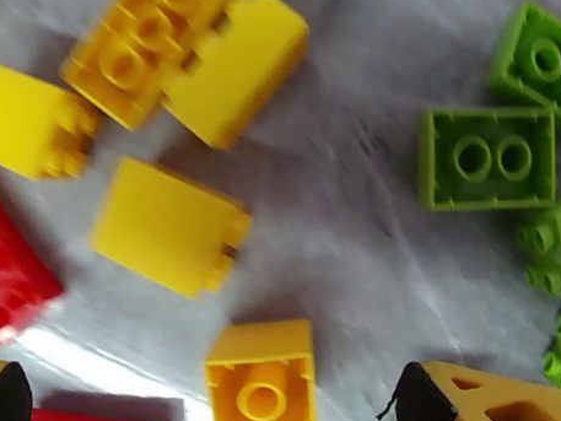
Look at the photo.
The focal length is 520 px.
<question>Gripper needs to face the small yellow brick at <263, 398>. What's the shift across and up/down? Roughly is fine.</question>
<answer>1 centimeter to the right and 5 centimeters down</answer>
<question>How much more forward travel do the fingers need to be level with the small yellow brick at <263, 398>? Roughly is fine.</question>
<answer>approximately 3 centimeters</answer>
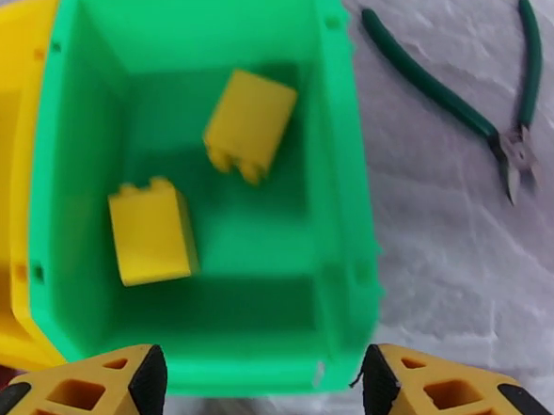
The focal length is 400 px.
<question>Gripper needs to face the pliers at <516, 152>. What's the shift across and up/down? Roughly is fine.</question>
<answer>15 centimeters to the right and 0 centimeters up</answer>
<question>How much more forward travel do the fingers need to be level with the pliers at <516, 152>? Roughly is fine.</question>
<answer>approximately 12 centimeters</answer>
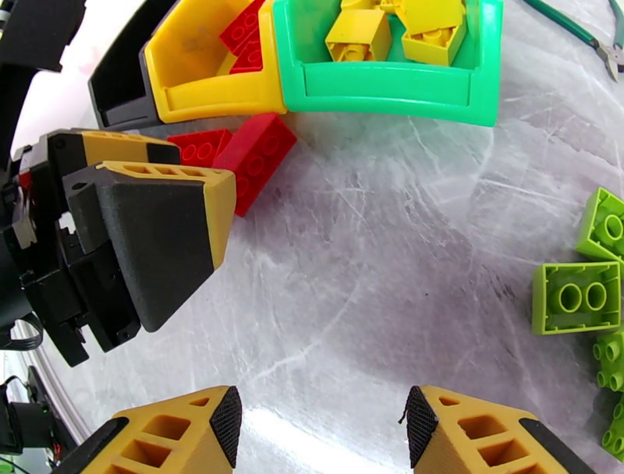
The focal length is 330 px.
<question>Gripper needs to face the lime green bricks. What's the shift across and up/down? Roughly is fine.</question>
<answer>12 centimeters to the right and 1 centimeter up</answer>
<question>How much more forward travel do the fingers need to be level with the lime green bricks? Roughly is fine.</question>
<answer>approximately 3 centimeters</answer>
